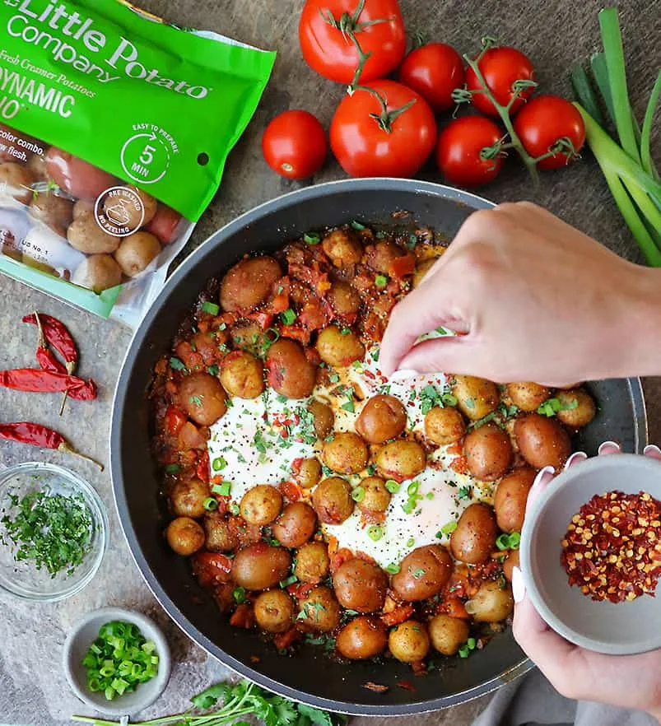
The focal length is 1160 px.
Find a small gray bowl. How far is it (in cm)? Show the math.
Position in the image: (88, 638)
Endpoints: (76, 623), (152, 702)
Apparent span = √((152 - 76)² + (702 - 623)²) = 110 px
True span ≈ 6.5 cm
Distance from the camera = focal length × true span / apparent span = 1160 × 6.5 / 110 = 68.5 cm
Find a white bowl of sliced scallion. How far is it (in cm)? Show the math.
Position in the image: (117, 661)
Endpoints: (83, 617), (150, 705)
Apparent span = √((150 - 83)² + (705 - 617)²) = 111 px
True span ≈ 6.5 cm
Distance from the camera = focal length × true span / apparent span = 1160 × 6.5 / 111 = 67.9 cm
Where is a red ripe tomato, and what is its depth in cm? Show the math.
Position in the image: (374, 133)
Endpoints: (330, 140), (435, 123)
Apparent span = √((435 - 330)² + (140 - 123)²) = 106 px
True span ≈ 5.9 cm
Distance from the camera = focal length × true span / apparent span = 1160 × 5.9 / 106 = 64.6 cm
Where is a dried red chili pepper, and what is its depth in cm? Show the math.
Position in the image: (46, 352)
Endpoints: (34, 313), (54, 372)
Apparent span = √((54 - 34)² + (372 - 313)²) = 62 px
True span ≈ 3.8 cm
Distance from the camera = focal length × true span / apparent span = 1160 × 3.8 / 62 = 71.1 cm
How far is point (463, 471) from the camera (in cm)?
67.4
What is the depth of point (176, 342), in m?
0.677
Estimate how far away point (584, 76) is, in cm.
66.4
